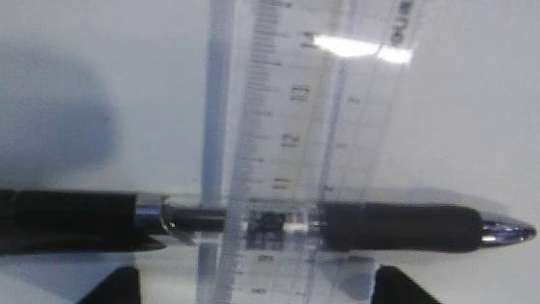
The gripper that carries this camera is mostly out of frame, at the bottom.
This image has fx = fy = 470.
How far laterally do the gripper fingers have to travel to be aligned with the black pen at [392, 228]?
32 mm right.

